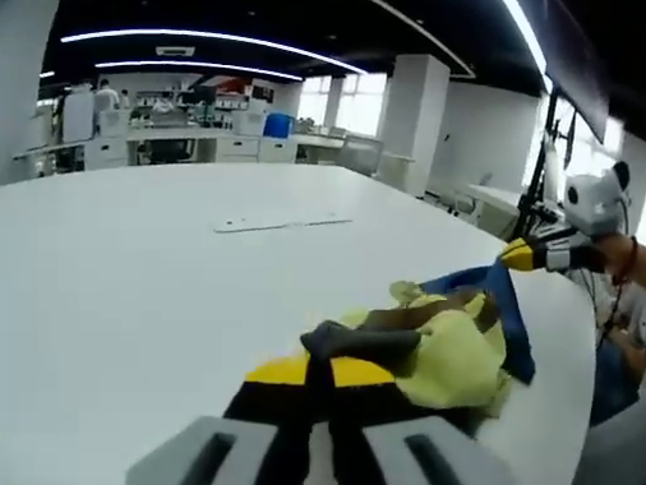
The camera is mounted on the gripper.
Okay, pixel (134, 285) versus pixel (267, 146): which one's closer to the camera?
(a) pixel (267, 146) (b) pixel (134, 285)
(b)
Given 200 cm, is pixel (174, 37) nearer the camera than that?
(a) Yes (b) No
(b)
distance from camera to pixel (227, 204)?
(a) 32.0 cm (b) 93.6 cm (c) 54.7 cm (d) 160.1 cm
(c)
